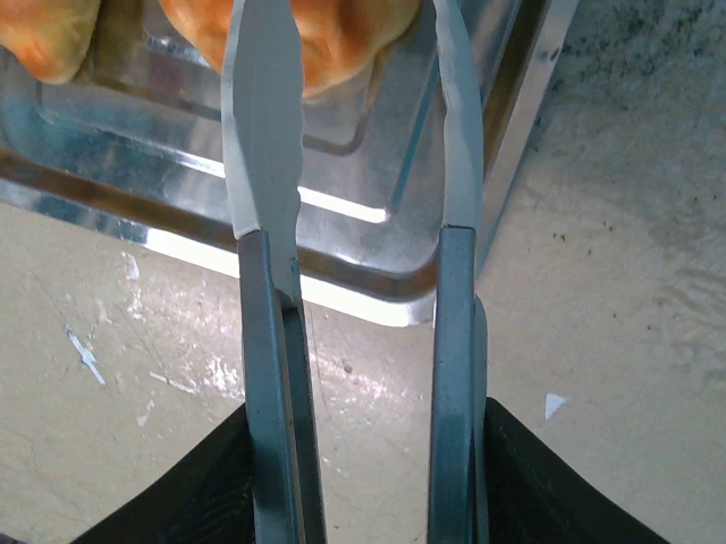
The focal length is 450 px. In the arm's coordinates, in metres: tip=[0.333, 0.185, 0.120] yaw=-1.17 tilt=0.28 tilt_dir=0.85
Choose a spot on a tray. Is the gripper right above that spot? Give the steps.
Tray: pixel (363, 170)
Spot straight below the gripper: (400, 288)
Offset right in the picture ≈ -0.016 m
Offset up in the picture ≈ 0.051 m
Picture right, in the arm's axes = (cos(yaw), sin(yaw)) = (cos(-1.17), sin(-1.17)) = (0.390, -0.921)
Picture up, in the arm's axes = (-sin(yaw), cos(yaw)) = (0.921, 0.390)
Move = offset right * picture right + offset up * picture up = -0.016 * (0.390, -0.921) + 0.051 * (0.921, 0.390) = (0.041, 0.035) m
Target = tip + move = (0.333, 0.185) + (0.041, 0.035) = (0.374, 0.220) m
Length of the move = sqrt(0.041^2 + 0.035^2) = 0.054 m
Lined up (within 0.02 m)? 0.054 >= 0.02, so no
